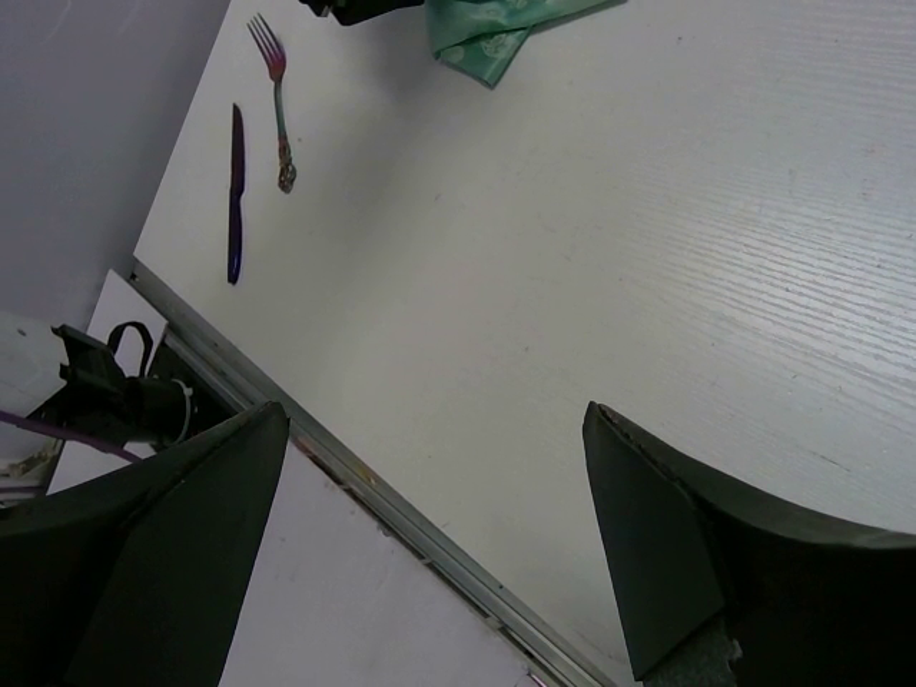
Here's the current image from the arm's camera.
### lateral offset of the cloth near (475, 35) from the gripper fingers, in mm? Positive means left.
-17

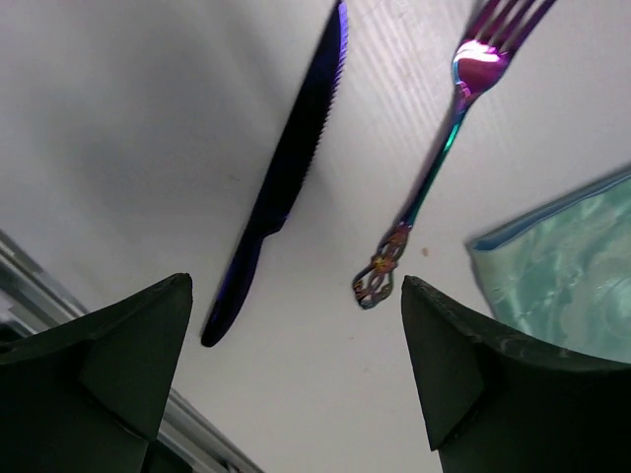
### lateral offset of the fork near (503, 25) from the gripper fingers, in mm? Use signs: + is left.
-92

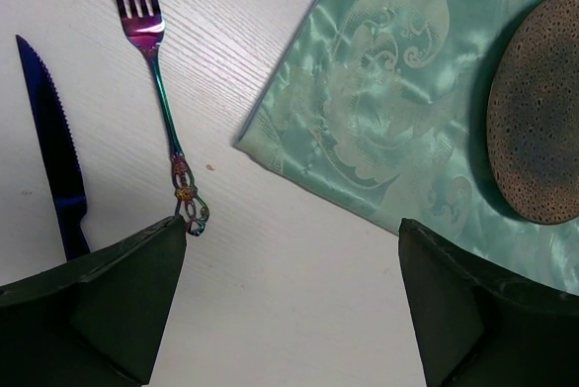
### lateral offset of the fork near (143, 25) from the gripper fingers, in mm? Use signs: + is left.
103

